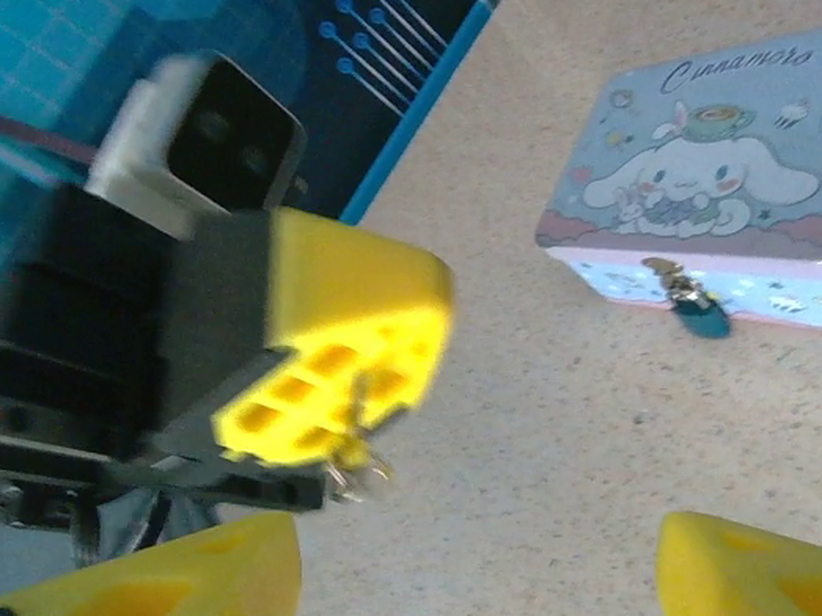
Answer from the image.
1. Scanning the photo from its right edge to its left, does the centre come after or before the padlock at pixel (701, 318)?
after
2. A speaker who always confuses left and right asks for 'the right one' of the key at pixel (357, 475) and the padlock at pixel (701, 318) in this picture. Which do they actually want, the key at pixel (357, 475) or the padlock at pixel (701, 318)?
the key
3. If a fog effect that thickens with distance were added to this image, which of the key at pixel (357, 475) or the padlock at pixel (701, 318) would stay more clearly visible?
the key
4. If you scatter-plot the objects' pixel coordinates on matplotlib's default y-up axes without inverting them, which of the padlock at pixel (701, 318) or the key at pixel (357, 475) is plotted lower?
the padlock
